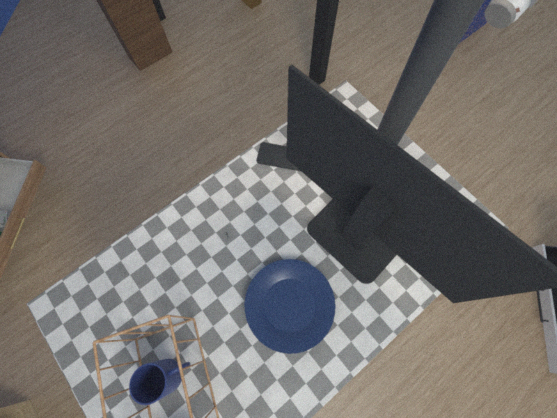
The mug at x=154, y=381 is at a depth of 0.75 metres.
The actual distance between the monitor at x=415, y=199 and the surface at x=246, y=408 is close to 0.58 metres.
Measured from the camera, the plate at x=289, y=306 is 0.81 metres away.
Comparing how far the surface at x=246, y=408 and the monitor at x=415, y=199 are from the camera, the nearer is the monitor at x=415, y=199.
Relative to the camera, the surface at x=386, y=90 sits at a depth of 2.16 metres.
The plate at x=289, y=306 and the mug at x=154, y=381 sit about 0.35 metres from each other.
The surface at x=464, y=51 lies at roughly 2.26 metres from the camera.
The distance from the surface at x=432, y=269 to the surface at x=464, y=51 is 2.22 metres.
